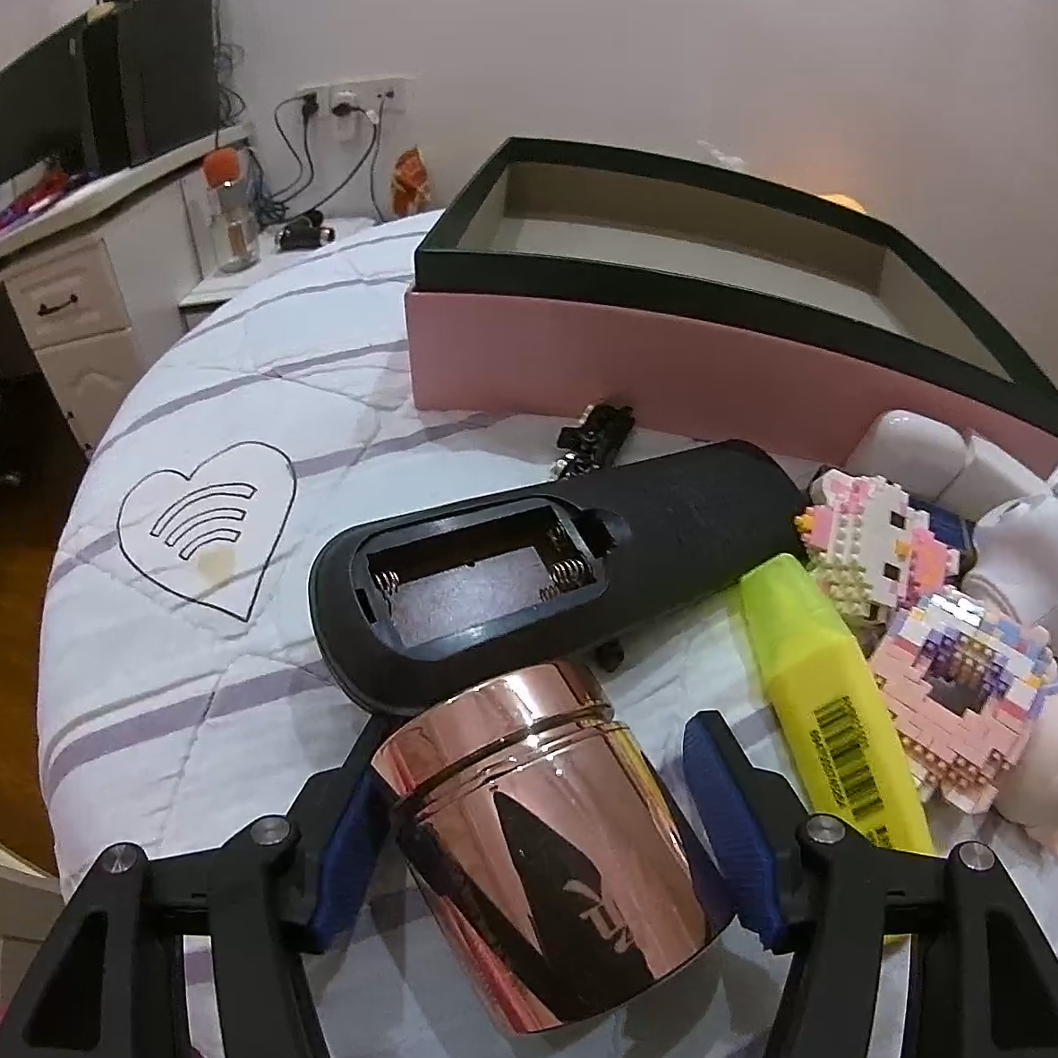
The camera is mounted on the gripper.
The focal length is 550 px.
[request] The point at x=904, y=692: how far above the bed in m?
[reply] 0.015 m
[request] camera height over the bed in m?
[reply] 0.117 m
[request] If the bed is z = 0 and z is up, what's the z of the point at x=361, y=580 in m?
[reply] 0.029 m
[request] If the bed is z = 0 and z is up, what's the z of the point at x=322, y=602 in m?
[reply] 0.027 m
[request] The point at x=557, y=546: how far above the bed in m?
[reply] 0.021 m
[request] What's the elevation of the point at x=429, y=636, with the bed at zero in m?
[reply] 0.024 m
